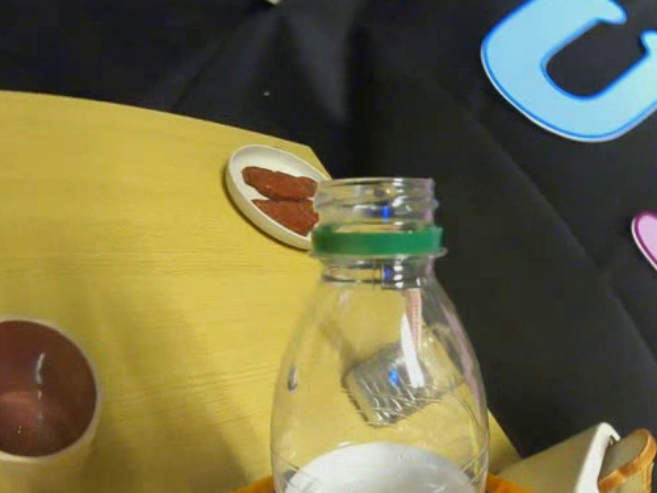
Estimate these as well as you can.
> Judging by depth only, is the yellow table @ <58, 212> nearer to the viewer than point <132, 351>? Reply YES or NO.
NO
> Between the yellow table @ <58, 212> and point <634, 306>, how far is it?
~69.4 cm
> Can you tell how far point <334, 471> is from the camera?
~8.5 cm
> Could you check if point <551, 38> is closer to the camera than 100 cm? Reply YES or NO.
YES
